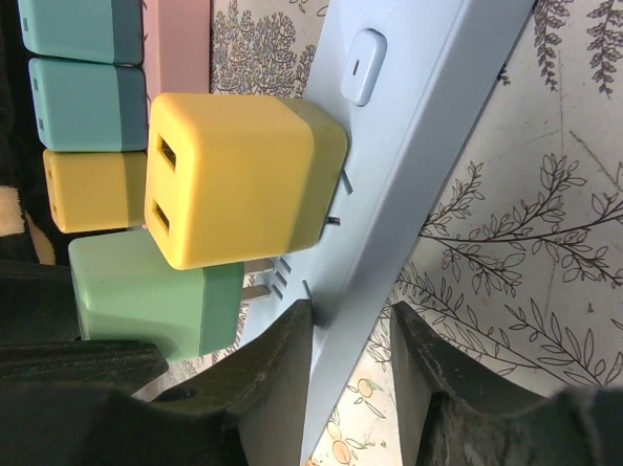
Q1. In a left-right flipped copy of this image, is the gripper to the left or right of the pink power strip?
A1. Left.

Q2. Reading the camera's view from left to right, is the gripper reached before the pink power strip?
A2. No.

